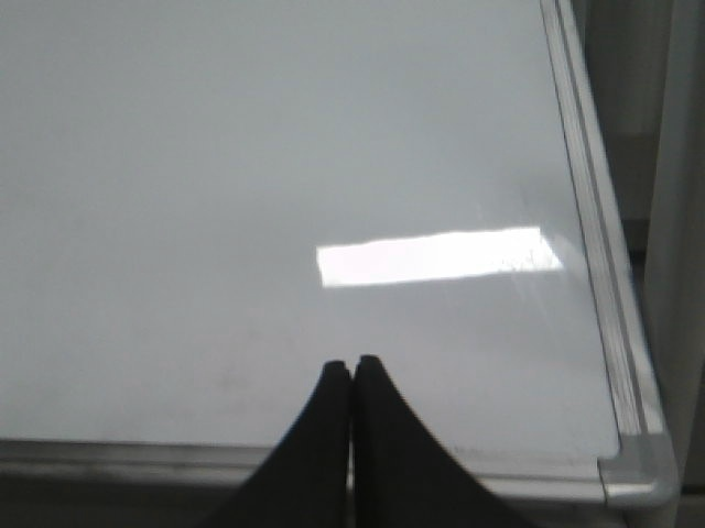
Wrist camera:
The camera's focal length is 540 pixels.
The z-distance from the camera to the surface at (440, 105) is 34.6 centimetres.
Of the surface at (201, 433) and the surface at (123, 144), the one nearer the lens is the surface at (201, 433).
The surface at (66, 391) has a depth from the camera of 28.8 centimetres.
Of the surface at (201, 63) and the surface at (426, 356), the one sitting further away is the surface at (201, 63).
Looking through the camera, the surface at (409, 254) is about 30.0 centimetres away.
